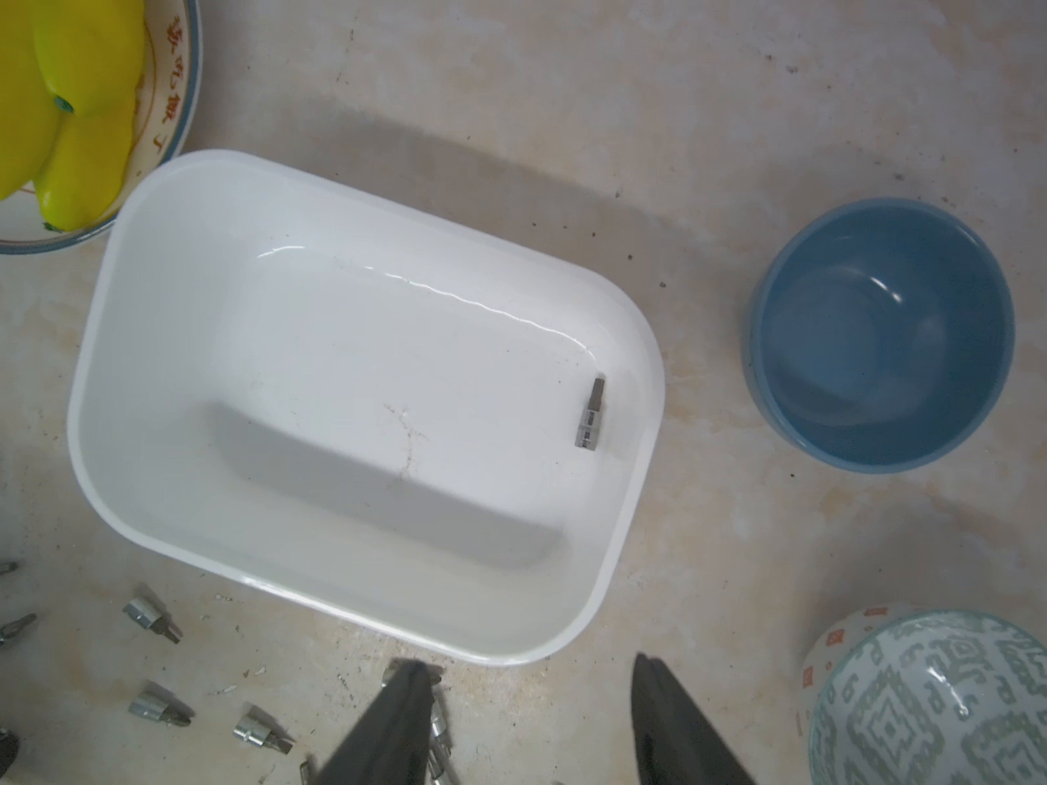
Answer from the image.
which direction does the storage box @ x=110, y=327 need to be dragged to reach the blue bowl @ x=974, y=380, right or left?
right
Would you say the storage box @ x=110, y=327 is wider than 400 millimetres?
Nope.
